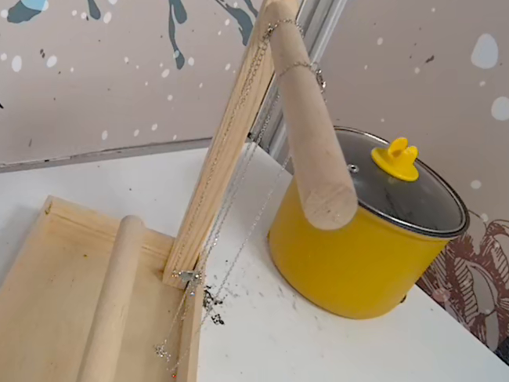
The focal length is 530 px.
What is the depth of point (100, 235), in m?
0.48
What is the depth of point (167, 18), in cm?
60.9
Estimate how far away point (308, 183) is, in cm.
17.7
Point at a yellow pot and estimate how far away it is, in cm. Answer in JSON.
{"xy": [351, 267], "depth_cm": 49.8}
